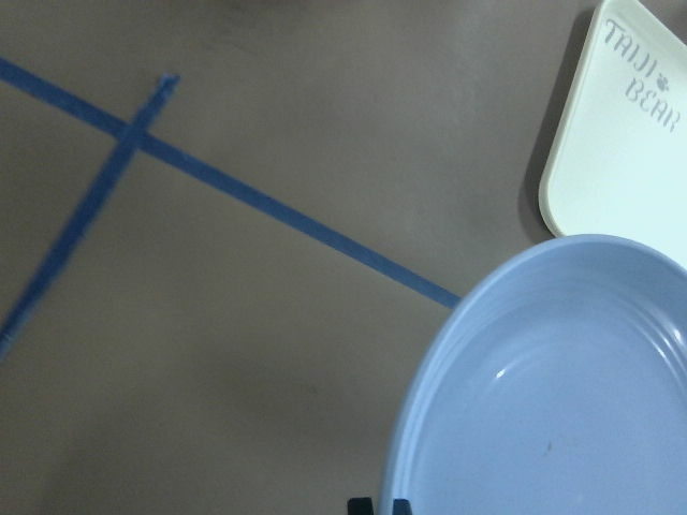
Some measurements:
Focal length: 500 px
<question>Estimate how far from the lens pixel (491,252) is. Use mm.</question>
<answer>I'd estimate 338 mm.</answer>
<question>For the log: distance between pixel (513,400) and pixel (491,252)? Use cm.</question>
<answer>Best guess: 16.3 cm.</answer>
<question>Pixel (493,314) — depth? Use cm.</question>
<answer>18.3 cm.</answer>
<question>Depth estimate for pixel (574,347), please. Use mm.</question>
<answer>That's 204 mm.</answer>
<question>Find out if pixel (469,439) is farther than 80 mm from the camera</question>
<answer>Yes</answer>
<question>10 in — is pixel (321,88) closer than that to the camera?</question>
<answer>No</answer>
